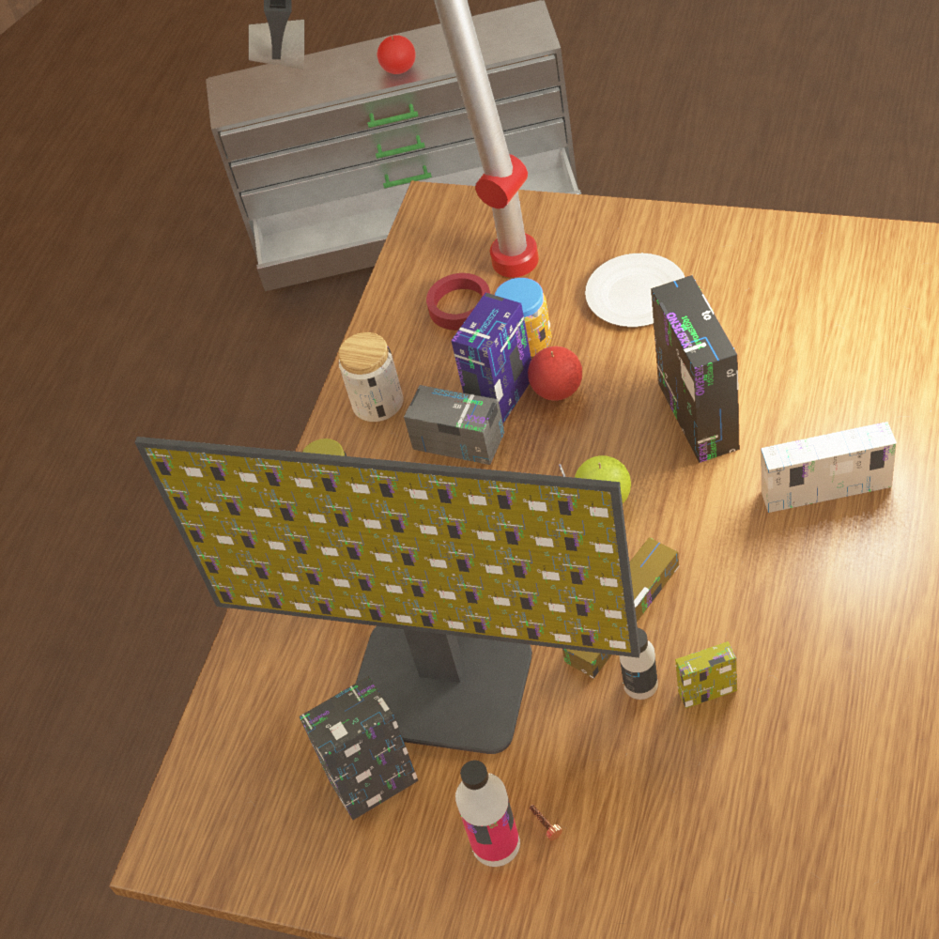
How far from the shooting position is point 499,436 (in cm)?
227.0

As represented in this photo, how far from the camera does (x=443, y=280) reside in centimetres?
246.8

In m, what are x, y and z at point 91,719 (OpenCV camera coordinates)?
(-0.674, 0.446, 2.824)

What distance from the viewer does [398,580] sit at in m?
1.848

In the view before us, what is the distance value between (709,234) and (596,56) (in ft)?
4.669

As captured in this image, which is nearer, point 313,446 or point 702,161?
point 313,446

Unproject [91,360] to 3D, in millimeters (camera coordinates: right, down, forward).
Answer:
(-808, -234, 3384)

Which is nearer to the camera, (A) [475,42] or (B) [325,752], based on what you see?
(B) [325,752]

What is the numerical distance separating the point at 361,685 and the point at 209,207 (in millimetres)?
2016

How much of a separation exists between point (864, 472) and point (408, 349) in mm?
720

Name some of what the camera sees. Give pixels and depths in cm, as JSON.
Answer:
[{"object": "box", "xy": [494, 352], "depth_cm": 219.8}]

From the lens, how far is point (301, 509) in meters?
1.773

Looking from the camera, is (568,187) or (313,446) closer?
(313,446)

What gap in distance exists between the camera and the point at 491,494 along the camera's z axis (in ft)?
5.463

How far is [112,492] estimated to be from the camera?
3146 mm

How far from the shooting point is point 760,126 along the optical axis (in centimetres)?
352.6

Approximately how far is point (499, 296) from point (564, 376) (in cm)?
16.3

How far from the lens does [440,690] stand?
2031 mm
